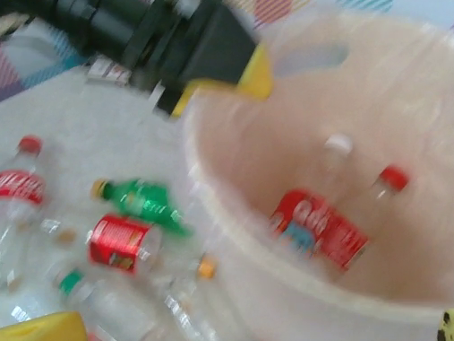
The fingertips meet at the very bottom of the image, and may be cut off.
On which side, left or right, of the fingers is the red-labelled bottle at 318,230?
From what I can see, right.
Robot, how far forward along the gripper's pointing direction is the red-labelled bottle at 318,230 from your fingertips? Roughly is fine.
Around 0.24 meters forward.
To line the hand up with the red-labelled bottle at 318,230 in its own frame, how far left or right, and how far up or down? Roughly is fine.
Go 0.06 meters right and 0.12 meters down.
